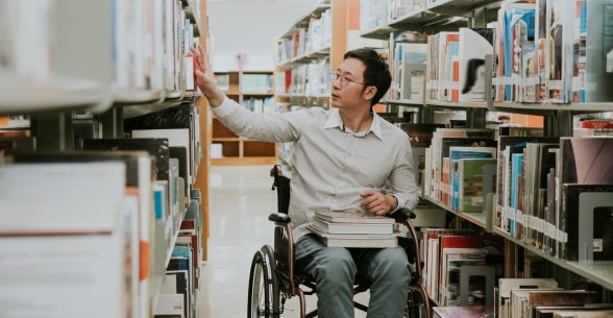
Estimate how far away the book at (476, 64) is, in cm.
312.9
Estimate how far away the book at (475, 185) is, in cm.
300.2
